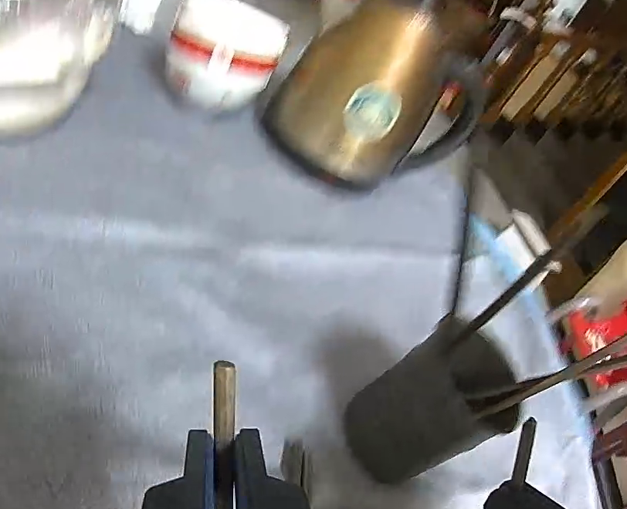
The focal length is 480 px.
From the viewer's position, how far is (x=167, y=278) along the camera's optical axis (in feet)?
1.043

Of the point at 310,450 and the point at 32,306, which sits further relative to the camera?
the point at 310,450

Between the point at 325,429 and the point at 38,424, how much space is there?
0.601 ft

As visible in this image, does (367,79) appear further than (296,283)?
Yes

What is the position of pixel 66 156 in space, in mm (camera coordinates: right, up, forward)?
(-199, 88, 349)

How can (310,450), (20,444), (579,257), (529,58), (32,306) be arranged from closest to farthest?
(20,444) < (32,306) < (310,450) < (579,257) < (529,58)

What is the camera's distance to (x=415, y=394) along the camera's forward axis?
10.36 inches

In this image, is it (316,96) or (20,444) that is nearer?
(20,444)

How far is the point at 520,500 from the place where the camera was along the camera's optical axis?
0.562 ft

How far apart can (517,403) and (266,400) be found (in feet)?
0.536

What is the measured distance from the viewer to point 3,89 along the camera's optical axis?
0.287 m

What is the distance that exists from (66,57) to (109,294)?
0.607ft

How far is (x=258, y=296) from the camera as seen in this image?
0.350 metres

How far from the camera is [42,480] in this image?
18.9 cm

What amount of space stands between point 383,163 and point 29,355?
0.391 m

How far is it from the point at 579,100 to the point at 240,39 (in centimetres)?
351.4

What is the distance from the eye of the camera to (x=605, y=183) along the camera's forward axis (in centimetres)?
200.1

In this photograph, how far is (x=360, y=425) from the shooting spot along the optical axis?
300 mm

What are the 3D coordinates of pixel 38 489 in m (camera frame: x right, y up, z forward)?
(-0.134, -0.116, 0.185)

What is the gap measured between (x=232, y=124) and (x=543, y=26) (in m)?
3.026

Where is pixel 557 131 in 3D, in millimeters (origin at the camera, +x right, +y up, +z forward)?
(1864, 963, 3165)

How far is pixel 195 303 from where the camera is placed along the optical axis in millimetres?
316

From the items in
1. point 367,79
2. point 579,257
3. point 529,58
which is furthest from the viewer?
point 529,58
